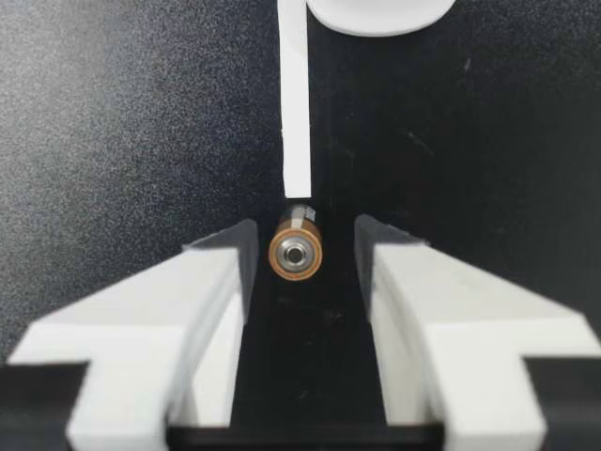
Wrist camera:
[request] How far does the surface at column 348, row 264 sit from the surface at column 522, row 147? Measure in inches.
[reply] Looks like 2.7 in.
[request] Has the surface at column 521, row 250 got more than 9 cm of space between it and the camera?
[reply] yes
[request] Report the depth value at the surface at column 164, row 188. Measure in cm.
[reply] About 19.9 cm from the camera.
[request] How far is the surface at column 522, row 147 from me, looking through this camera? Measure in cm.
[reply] About 19.4 cm from the camera.
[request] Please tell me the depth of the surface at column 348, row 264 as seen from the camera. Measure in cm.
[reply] Depth: 20.2 cm.
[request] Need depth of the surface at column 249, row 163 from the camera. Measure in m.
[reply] The surface at column 249, row 163 sits about 0.197 m away.
